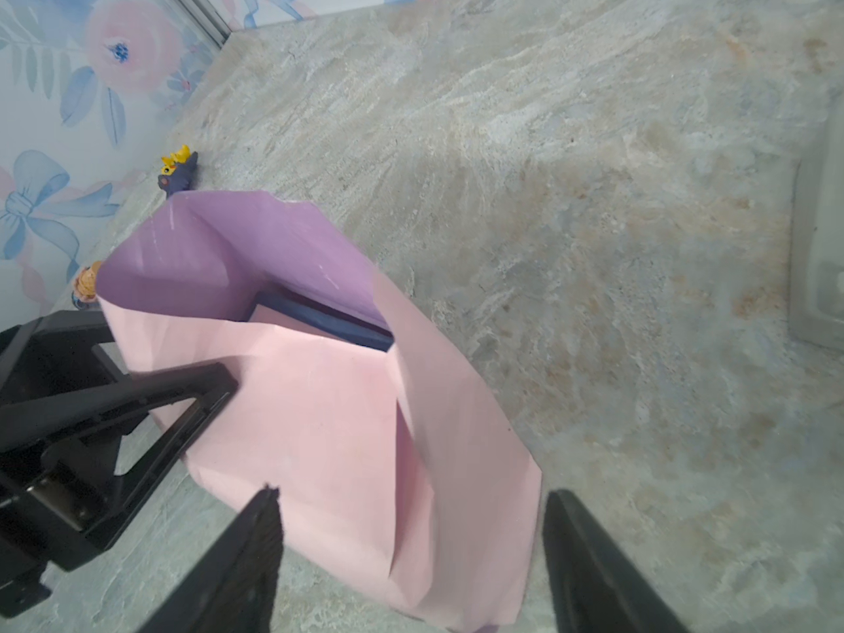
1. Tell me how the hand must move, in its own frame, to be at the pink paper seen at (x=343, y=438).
Left by 2.9 centimeters, down by 4.1 centimeters, forward by 5.8 centimeters.
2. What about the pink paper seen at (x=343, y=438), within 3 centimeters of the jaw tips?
No.
